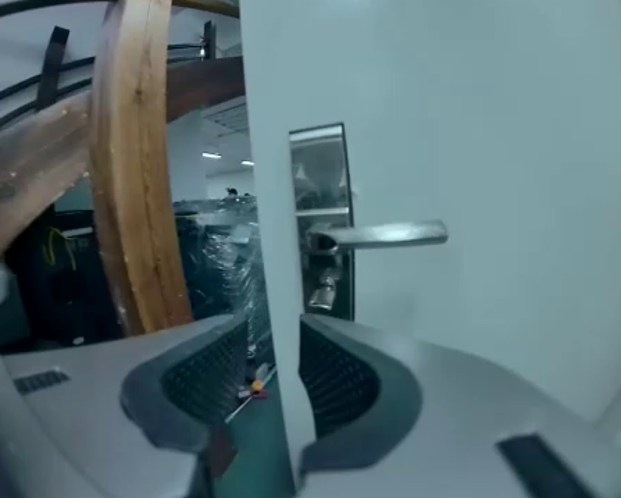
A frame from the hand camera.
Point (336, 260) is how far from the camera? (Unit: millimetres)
265 mm
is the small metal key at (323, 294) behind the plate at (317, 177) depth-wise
yes
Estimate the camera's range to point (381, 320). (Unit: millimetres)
281 mm
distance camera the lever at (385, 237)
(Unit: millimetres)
184 mm
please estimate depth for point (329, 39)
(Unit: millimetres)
184 mm
